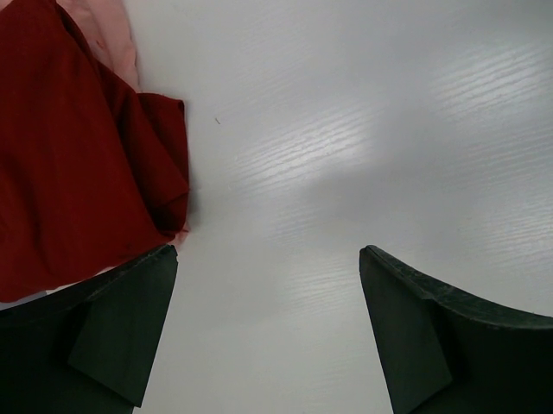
Checking: how far is the spot at column 165, row 21 from my camera right now in inches? Roughly is fine. ~11 inches
Checking: how far is the spot at column 263, row 84 from my camera right now in inches? Roughly is fine. ~11 inches
Checking: how far is the spot at column 221, row 374 from my camera right now in inches? Roughly is fine. ~14 inches
Checking: how far is the spot at column 428, row 104 from my camera right now in inches? Roughly is fine. ~10 inches
